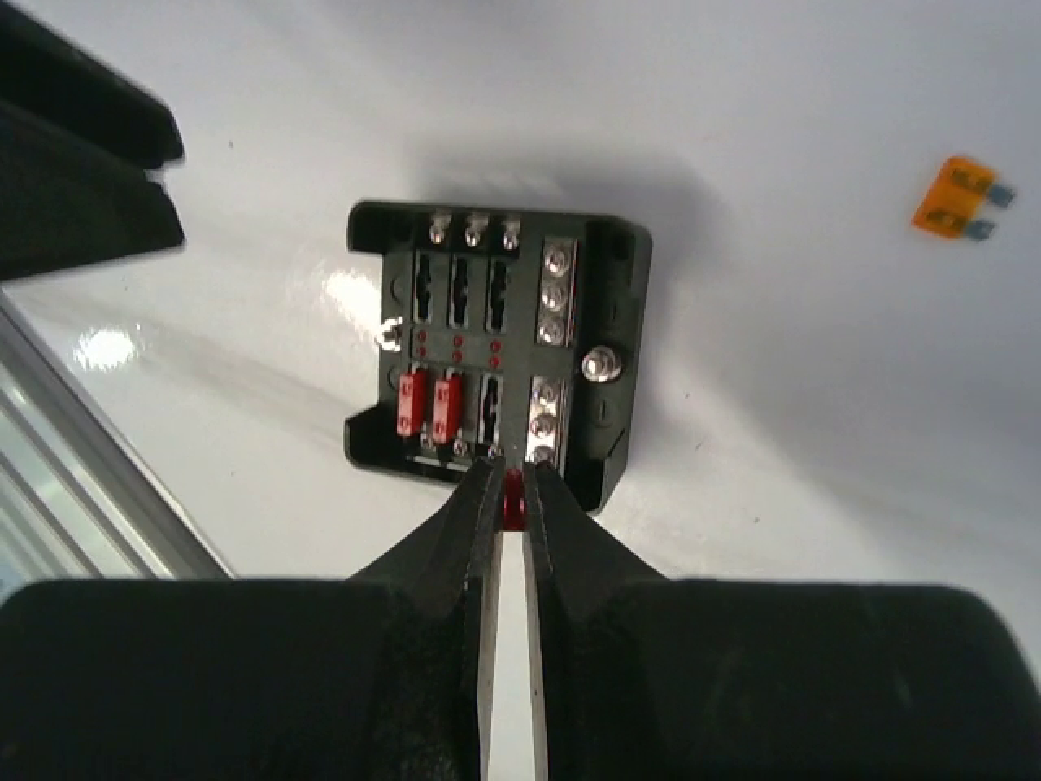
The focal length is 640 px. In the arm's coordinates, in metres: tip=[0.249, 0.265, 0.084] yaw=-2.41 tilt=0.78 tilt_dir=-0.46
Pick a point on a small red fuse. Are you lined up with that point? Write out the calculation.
Small red fuse: at (413, 383)
Going straight down, the gripper lands at: (563, 429)
Error right in the picture ≈ -0.047 m
Error up in the picture ≈ 0.013 m
Picture right, in the arm's axes = (cos(yaw), sin(yaw)) = (cos(-2.41), sin(-2.41)) = (-0.744, -0.668)
Picture up, in the arm's axes = (-sin(yaw), cos(yaw)) = (0.668, -0.744)
Move = error right · picture right + error up · picture up = -0.047 · (-0.744, -0.668) + 0.013 · (0.668, -0.744) = (0.044, 0.022) m
Target = tip + move = (0.249, 0.265) + (0.044, 0.022) = (0.293, 0.287) m
Length of the move = √(0.044² + 0.022²) = 0.049 m
Lined up (within 0.02 m)? 0.049 ≥ 0.02, so no
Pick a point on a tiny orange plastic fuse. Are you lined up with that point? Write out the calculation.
Tiny orange plastic fuse: at (963, 183)
Going straight down, the gripper lands at: (563, 429)
Error right in the picture ≈ 0.103 m
Error up in the picture ≈ 0.070 m
Picture right, in the arm's axes = (cos(yaw), sin(yaw)) = (cos(-2.41), sin(-2.41)) = (-0.744, -0.668)
Picture up, in the arm's axes = (-sin(yaw), cos(yaw)) = (0.668, -0.744)
Move = error right · picture right + error up · picture up = 0.103 · (-0.744, -0.668) + 0.070 · (0.668, -0.744) = (-0.030, -0.121) m
Target = tip + move = (0.249, 0.265) + (-0.030, -0.121) = (0.219, 0.144) m
Length of the move = √((-0.030)² + (-0.121)²) = 0.125 m
Lined up (within 0.02 m)? 0.125 ≥ 0.02, so no
